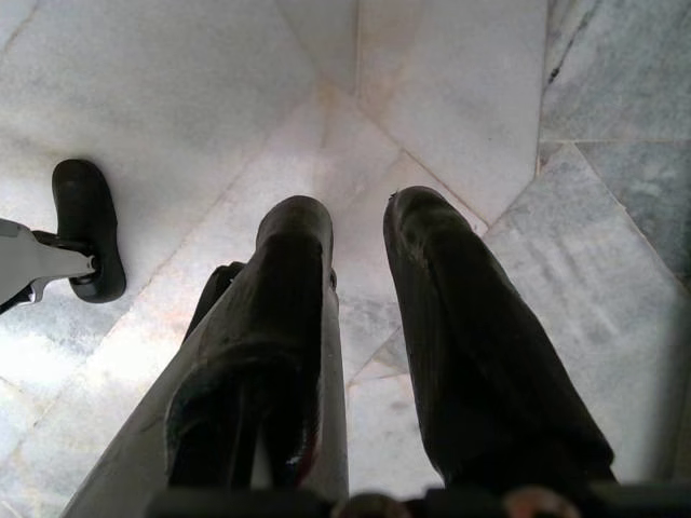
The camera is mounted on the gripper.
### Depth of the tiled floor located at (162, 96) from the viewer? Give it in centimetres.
Approx. 57.9 centimetres.

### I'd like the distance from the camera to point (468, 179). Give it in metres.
Approx. 0.621 metres.

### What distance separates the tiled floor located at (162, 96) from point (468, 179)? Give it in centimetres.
Approx. 43.5 centimetres.

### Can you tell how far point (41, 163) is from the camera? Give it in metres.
Approx. 0.593 metres.

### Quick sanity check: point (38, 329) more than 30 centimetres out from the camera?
Yes.

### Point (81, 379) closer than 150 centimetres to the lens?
Yes.

